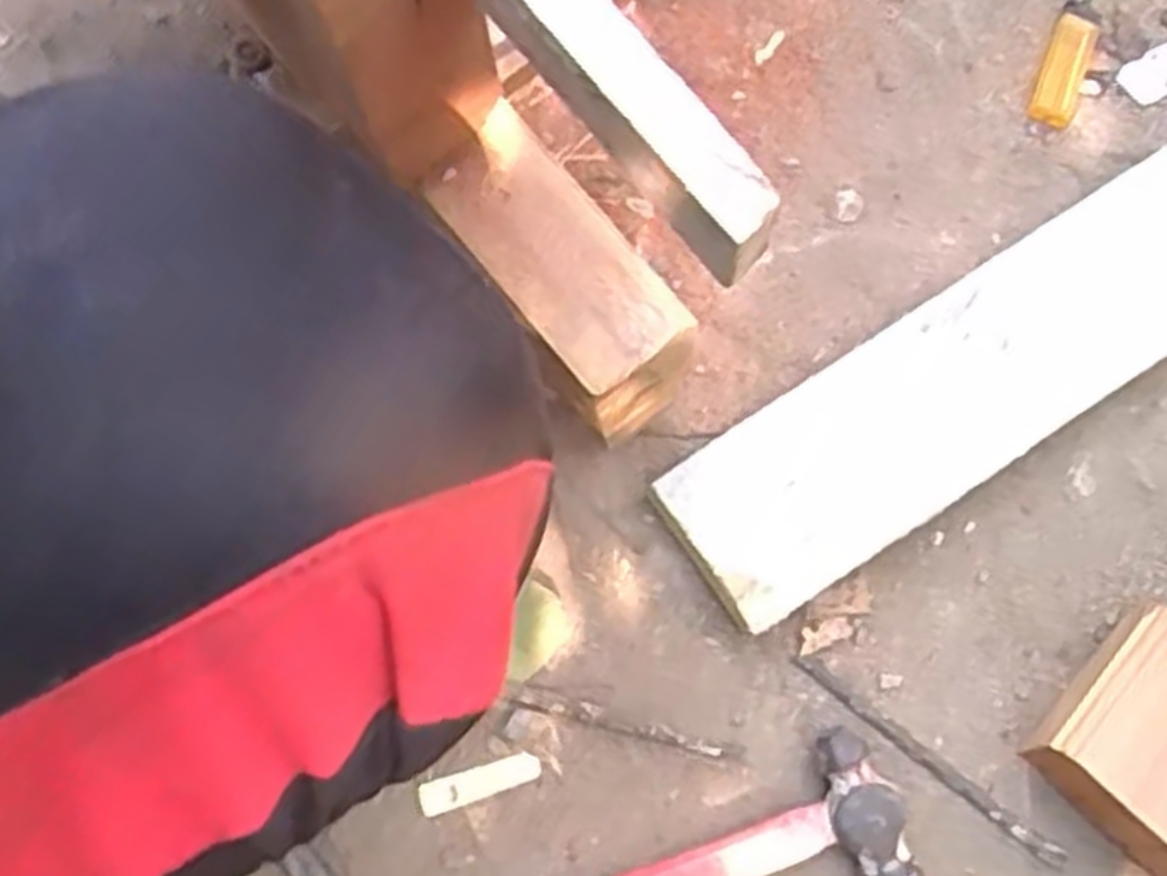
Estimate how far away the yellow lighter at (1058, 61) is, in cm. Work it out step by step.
Opposite edges: (1081, 10), (1045, 127)
Actual size ≈ 7.2 cm
Size in the image = √((1081 - 1045)² + (127 - 10)²) = 122 px
Focal length ≈ 1120 px
Distance from the camera = focal length · actual size / size in the image = 1120 · 7.2 / 122 = 66.1 cm
